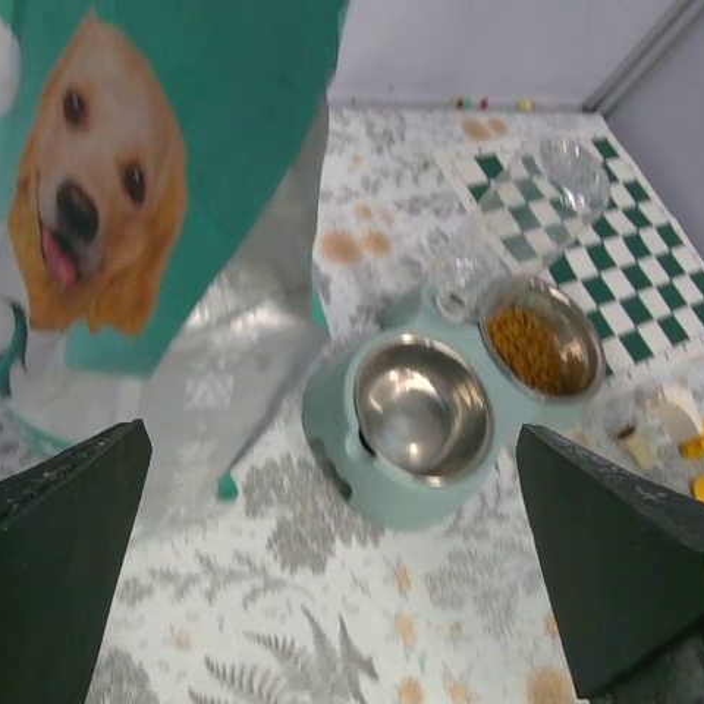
Question: The teal bag seen at (131, 110) is to the right of the end effector, true?
Answer: no

Question: How far should the hand move laterally to line up with the pale teal feeder stand seen at (415, 402)?
Answer: right: 0.065 m

Question: What's the depth to the pale teal feeder stand seen at (415, 402)?
Answer: 0.523 m

